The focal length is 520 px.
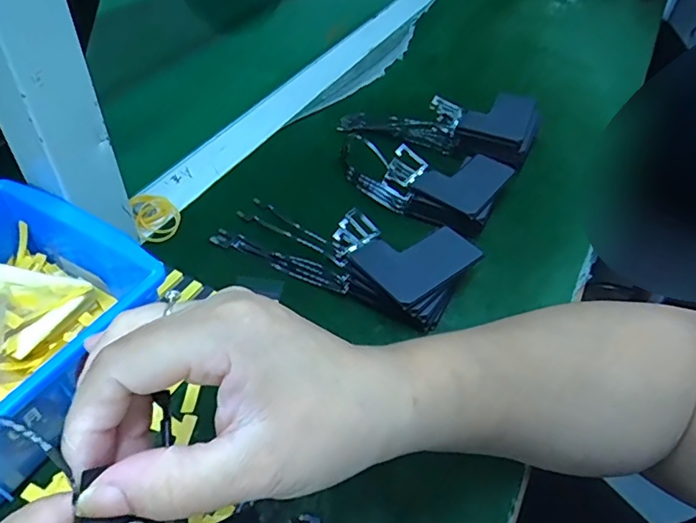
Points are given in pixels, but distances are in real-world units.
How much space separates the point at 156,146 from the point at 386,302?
7.033 ft

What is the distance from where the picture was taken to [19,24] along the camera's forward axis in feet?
0.792

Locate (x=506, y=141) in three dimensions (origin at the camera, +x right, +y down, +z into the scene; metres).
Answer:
(0.139, -0.105, 0.453)

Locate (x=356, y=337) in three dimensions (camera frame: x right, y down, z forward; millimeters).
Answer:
(6, 51, 348)

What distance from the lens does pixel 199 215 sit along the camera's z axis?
0.405m

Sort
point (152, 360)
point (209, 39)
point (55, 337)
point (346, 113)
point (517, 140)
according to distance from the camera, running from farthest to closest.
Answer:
1. point (209, 39)
2. point (346, 113)
3. point (517, 140)
4. point (55, 337)
5. point (152, 360)

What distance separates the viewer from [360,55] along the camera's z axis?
1.967 ft

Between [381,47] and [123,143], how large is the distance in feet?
6.087

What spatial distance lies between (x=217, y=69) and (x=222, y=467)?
6.469 feet

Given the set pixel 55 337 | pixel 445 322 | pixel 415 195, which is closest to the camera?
pixel 55 337

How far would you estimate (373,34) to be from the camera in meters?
0.644

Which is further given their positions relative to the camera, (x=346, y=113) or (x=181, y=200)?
(x=346, y=113)

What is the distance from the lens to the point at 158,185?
1.409 ft

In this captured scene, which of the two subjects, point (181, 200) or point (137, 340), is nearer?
point (137, 340)

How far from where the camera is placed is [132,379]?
0.155 m

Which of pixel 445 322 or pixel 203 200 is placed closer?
pixel 445 322

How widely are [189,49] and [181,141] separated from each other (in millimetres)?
433

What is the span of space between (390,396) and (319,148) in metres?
0.336

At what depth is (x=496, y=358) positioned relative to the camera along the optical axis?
225 mm

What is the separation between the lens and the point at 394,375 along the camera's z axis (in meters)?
0.194

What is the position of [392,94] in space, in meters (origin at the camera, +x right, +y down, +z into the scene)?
(0.049, -0.182, 0.564)

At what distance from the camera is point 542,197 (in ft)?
1.503

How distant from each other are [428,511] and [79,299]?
9.02 inches
